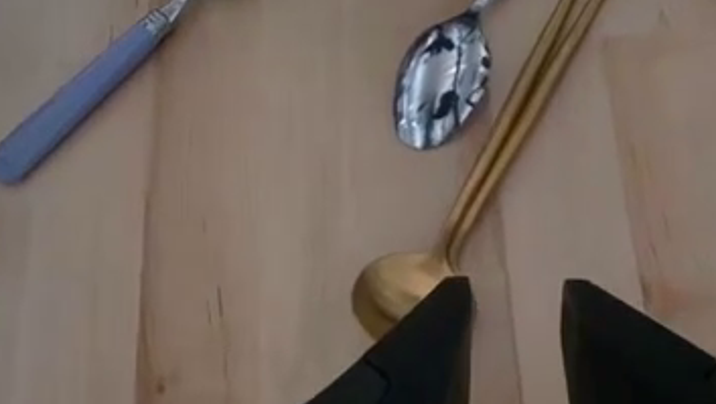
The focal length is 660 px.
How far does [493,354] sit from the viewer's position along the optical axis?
227 millimetres

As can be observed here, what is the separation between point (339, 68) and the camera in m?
0.275

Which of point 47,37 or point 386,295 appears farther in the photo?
point 47,37

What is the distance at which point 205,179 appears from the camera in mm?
273

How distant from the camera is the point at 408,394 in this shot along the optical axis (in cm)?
6.6

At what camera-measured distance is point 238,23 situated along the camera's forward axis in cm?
29.2

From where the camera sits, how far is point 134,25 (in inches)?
11.58

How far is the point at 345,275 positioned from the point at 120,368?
3.50 inches

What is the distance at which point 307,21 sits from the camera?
0.285 metres

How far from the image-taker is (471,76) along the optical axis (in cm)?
25.3

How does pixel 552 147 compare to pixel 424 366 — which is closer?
pixel 424 366

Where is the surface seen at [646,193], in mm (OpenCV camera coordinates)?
(107, -3, 230)

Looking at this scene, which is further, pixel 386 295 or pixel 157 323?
pixel 157 323

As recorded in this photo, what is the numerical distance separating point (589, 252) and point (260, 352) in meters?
0.125

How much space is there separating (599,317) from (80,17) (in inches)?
11.42

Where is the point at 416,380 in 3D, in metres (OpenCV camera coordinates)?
(0.006, 0.019, 0.070)
